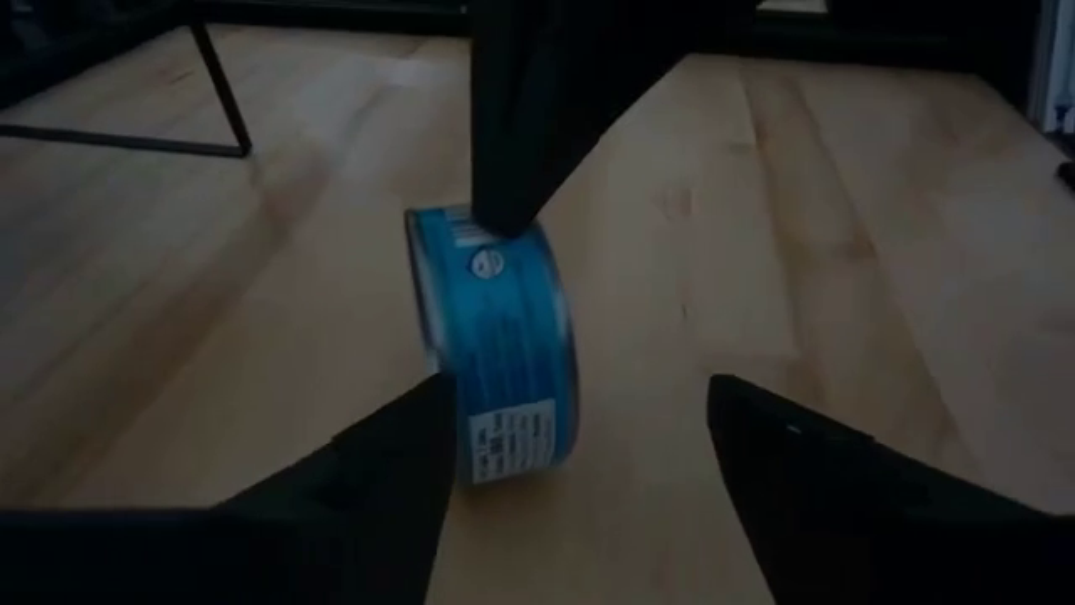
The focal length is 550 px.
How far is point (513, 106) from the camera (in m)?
0.123
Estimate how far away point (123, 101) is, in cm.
38.9
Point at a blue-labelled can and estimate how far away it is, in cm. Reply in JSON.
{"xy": [498, 336], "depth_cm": 12.8}
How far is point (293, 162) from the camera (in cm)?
33.1
